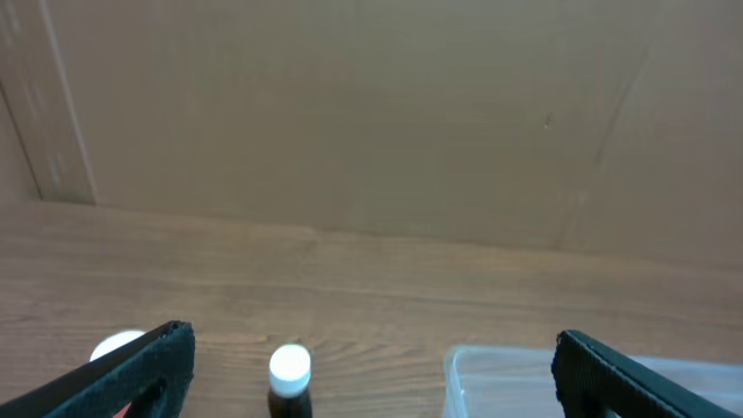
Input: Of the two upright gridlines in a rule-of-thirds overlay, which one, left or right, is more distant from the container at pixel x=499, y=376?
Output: Left
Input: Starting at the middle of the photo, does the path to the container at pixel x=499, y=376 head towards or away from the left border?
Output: Away from
